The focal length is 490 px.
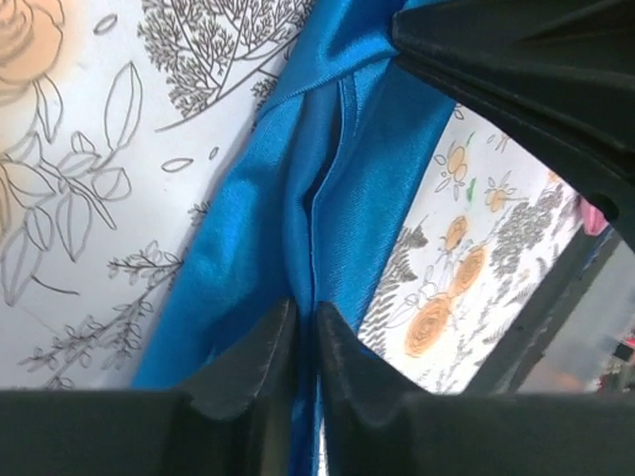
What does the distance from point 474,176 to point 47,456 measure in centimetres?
23.6

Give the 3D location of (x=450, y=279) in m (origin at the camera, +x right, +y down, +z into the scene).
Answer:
(0.074, 0.023, 0.269)

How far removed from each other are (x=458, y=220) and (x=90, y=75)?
0.19 m

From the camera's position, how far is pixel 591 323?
1.884ft

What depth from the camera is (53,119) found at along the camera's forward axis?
0.10m

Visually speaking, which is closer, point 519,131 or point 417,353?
point 519,131

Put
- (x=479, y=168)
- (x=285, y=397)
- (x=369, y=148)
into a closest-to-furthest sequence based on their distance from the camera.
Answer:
(x=285, y=397) < (x=369, y=148) < (x=479, y=168)

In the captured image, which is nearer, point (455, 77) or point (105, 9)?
point (105, 9)

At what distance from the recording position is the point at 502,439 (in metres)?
0.03

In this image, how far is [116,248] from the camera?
12.7 cm

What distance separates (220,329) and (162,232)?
3.7cm

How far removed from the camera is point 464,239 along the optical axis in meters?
0.26

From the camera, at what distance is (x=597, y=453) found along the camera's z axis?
31mm

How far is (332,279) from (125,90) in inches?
3.45

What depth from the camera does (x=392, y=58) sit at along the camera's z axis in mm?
157

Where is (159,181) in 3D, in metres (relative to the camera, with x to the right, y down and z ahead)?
(-0.042, -0.015, 0.128)

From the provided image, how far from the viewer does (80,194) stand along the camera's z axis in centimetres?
11.5

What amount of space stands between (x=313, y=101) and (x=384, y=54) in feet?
0.09

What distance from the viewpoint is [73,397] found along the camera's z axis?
0.106 feet

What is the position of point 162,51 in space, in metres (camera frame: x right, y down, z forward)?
(-0.037, -0.045, 0.116)

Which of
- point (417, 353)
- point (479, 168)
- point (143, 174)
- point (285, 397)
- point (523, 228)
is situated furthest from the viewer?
point (523, 228)

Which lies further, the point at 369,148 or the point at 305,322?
the point at 369,148

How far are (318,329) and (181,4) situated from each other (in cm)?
8.3
